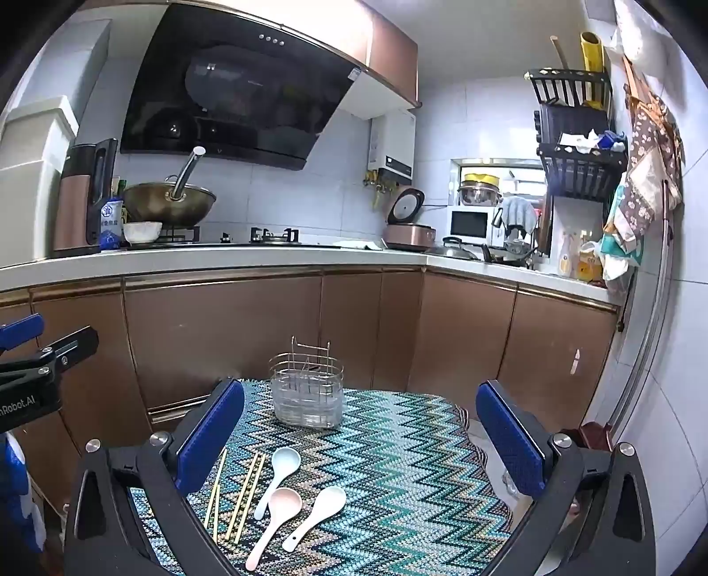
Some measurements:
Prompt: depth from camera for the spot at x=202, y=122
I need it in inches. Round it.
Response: Approx. 30in.

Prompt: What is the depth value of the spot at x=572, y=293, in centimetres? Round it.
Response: Approx. 80cm.

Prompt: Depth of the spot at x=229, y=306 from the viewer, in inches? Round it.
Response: Approx. 24in.

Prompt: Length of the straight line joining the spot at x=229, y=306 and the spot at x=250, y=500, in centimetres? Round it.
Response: Approx. 45cm.

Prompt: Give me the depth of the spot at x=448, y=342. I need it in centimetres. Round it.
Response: Approx. 120cm.

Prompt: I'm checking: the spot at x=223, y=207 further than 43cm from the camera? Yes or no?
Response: Yes.

